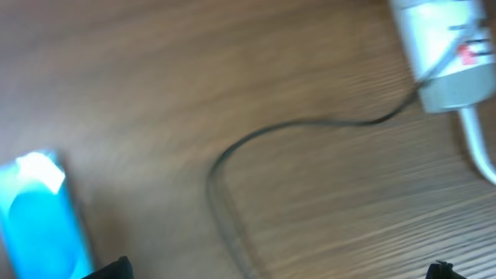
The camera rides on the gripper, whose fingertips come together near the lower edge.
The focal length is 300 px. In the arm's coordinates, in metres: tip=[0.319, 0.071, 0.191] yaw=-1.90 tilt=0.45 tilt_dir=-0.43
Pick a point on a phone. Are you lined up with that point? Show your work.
Phone: at (43, 236)
Spot straight below the gripper: (269, 206)
Error right in the image ≈ -0.213 m
Error up in the image ≈ -0.029 m
Image right, in the arm's axes = (cos(yaw), sin(yaw)) = (cos(-1.90), sin(-1.90)) = (-0.323, -0.946)
Image up, in the arm's axes = (-sin(yaw), cos(yaw)) = (0.946, -0.323)
Move = error right * image right + error up * image up = -0.213 * (-0.323, -0.946) + (-0.029) * (0.946, -0.323) = (0.041, 0.211) m
Target = tip + move = (0.319, 0.071) + (0.041, 0.211) = (0.360, 0.282) m
Distance to move = sqrt(0.041^2 + 0.211^2) = 0.215 m
Lined up (within 0.02 m)? 0.215 >= 0.02, so no
